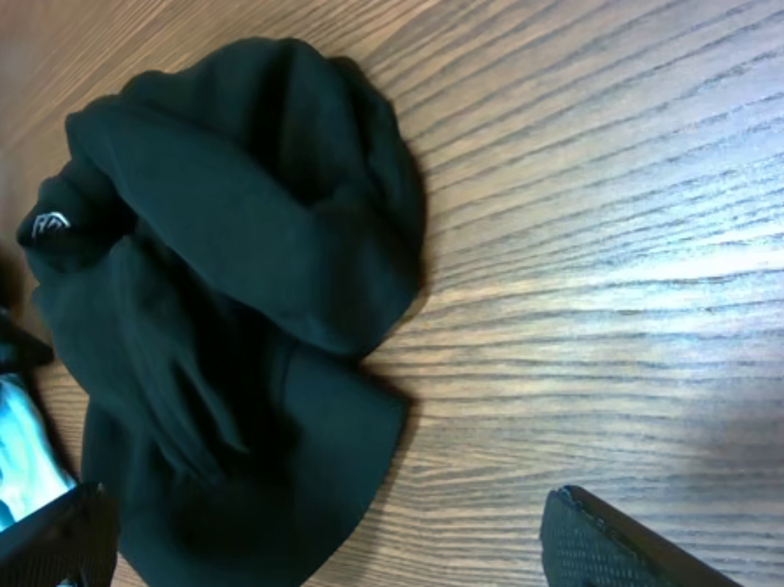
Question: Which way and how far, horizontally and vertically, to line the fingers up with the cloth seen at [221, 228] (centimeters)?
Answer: 4.2 cm left, then 0.7 cm up

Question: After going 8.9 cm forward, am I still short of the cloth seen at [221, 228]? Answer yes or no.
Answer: yes

